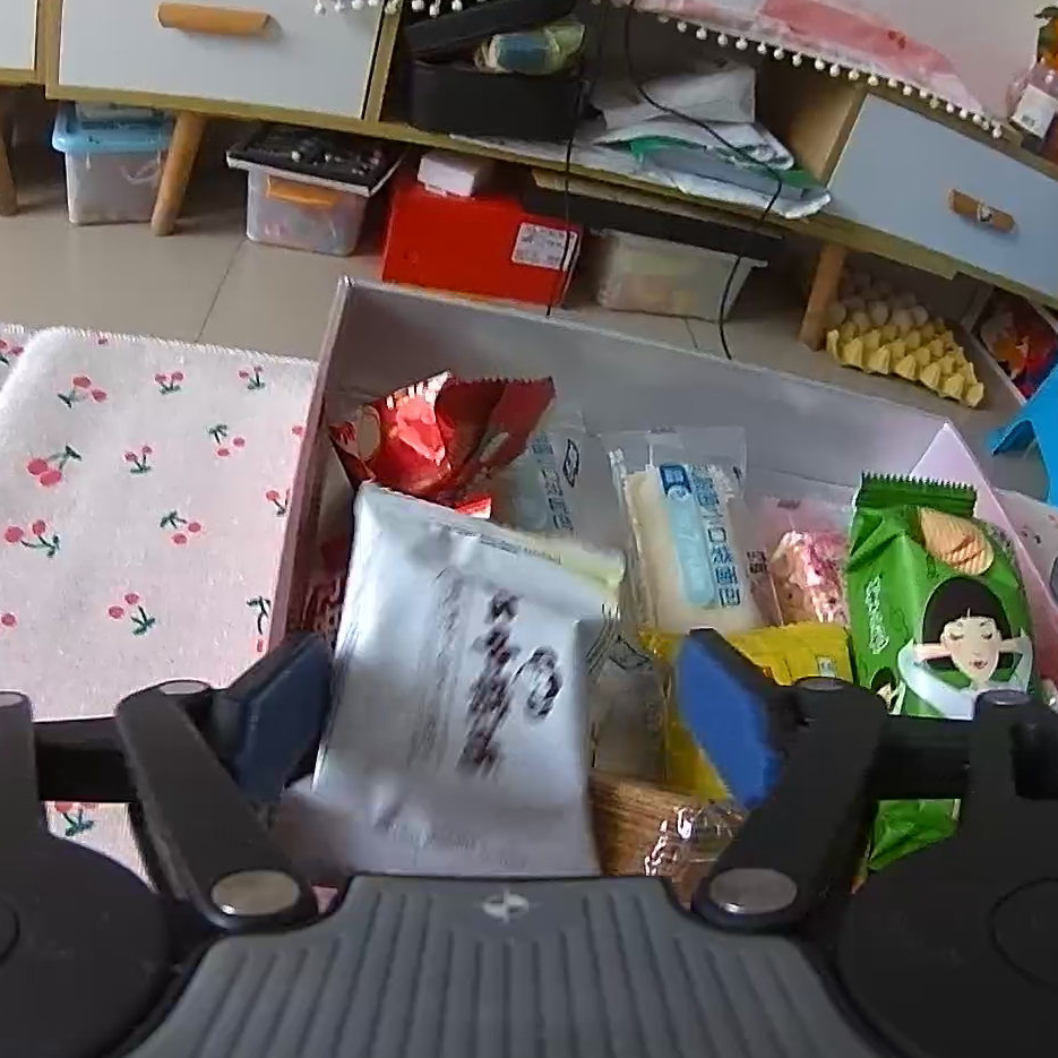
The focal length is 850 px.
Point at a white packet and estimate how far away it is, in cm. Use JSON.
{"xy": [700, 571], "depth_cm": 23.7}
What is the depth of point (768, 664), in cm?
20.1
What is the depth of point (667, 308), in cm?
106.0
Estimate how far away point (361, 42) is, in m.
0.792
